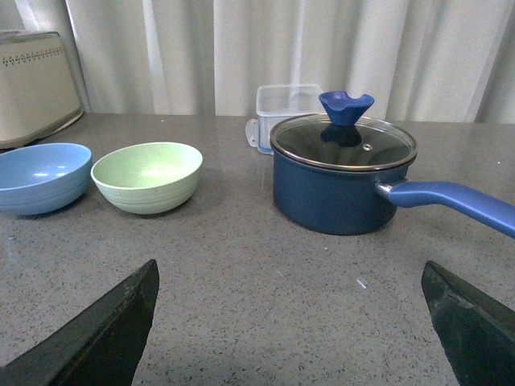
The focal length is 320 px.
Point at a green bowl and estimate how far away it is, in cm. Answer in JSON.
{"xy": [146, 178], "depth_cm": 44.7}
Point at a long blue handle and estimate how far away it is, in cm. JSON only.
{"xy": [496, 213], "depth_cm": 23.4}
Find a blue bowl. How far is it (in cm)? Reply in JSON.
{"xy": [47, 190], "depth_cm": 36.4}
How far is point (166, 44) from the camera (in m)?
0.677
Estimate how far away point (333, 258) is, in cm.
33.0
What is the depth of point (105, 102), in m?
0.759
